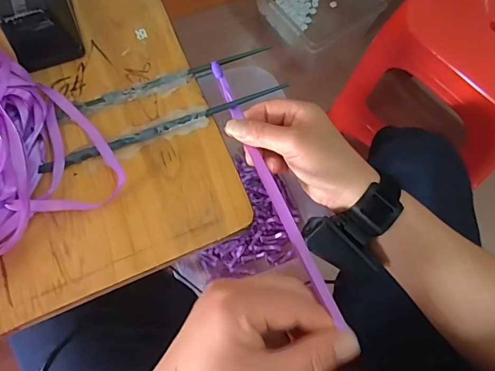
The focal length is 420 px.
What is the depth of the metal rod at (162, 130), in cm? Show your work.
Edges: (38, 169), (283, 89)
Physical size: about 23.8 cm
Apparent size = sqrt((283 - 38)^2 + (169 - 89)^2) = 258 px
Distance = focal length * physical size / apparent size = 420 * 23.8 / 258 = 38.7 cm
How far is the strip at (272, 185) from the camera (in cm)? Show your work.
Edges: (211, 62), (341, 328)
Physical size: about 24.3 cm
Apparent size = sqrt((341 - 211)^2 + (328 - 62)^2) = 296 px
Distance = focal length * physical size / apparent size = 420 * 24.3 / 296 = 34.5 cm
